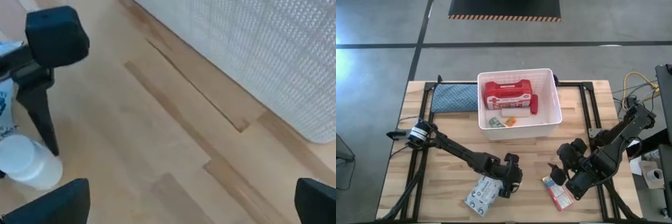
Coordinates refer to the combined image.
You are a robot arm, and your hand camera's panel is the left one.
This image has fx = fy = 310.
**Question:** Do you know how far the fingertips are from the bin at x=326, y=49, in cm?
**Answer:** The fingertips are 16.6 cm from the bin at x=326, y=49.

